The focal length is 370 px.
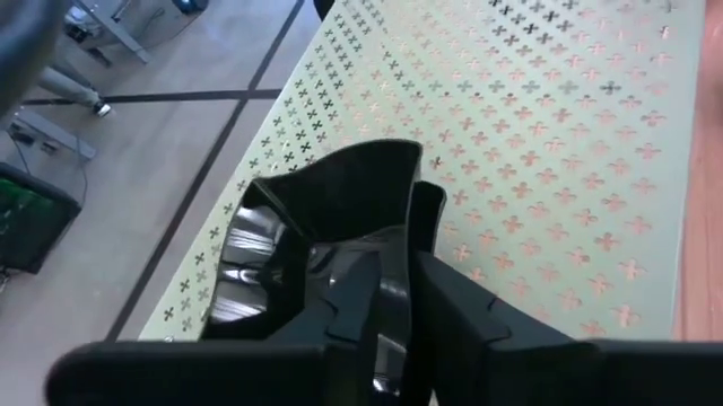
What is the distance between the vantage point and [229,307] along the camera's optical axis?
14.2cm

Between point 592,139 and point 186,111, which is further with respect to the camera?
point 186,111

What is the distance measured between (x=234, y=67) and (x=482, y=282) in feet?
8.623

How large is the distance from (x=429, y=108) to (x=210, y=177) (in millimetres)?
1928

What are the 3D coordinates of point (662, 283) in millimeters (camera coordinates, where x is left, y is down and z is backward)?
(-96, 25, -116)

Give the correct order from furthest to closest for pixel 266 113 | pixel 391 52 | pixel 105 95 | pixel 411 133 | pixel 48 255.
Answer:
pixel 105 95 → pixel 48 255 → pixel 266 113 → pixel 391 52 → pixel 411 133

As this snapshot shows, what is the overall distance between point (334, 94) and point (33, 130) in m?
3.194

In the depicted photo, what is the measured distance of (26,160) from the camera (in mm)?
2545

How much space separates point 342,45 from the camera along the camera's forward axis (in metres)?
0.249

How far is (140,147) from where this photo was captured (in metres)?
2.372

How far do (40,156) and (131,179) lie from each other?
103.2cm

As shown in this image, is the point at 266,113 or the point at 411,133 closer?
the point at 411,133

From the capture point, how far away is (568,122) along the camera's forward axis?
156 mm

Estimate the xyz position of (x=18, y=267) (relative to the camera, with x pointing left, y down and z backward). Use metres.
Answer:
(1.990, 0.353, -2.087)

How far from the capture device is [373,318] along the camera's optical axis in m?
0.080

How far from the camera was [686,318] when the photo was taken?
0.706 ft

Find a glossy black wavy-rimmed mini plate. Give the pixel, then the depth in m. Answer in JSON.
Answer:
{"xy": [322, 220], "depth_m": 0.148}

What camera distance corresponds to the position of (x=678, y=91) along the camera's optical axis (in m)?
0.144
